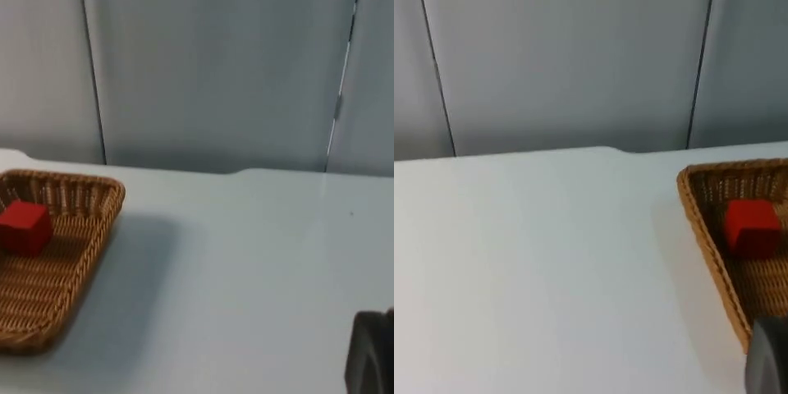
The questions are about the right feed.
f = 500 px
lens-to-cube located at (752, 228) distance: 23 in
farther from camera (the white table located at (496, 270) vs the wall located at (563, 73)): the wall
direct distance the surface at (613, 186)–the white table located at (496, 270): 9 in
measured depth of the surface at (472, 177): 30 in
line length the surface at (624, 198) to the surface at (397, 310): 13 in
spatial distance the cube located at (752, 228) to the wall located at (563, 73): 15 in
